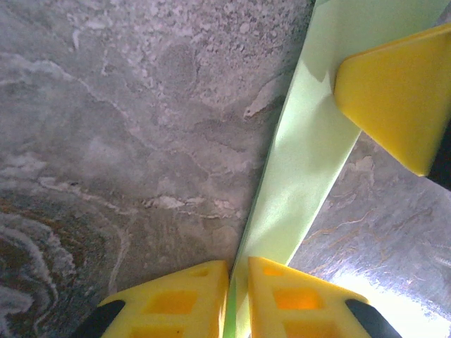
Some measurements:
Query: Left or right: which way must the jaws travel to line up with the paper seen at <310, 155>?
a) right
b) left
Result: a)
Query: How far does the camera sit from the paper seen at <310, 155>?
a) 18.3in
b) 8.3in
c) 3.8in
d) 40.2in
Result: c)
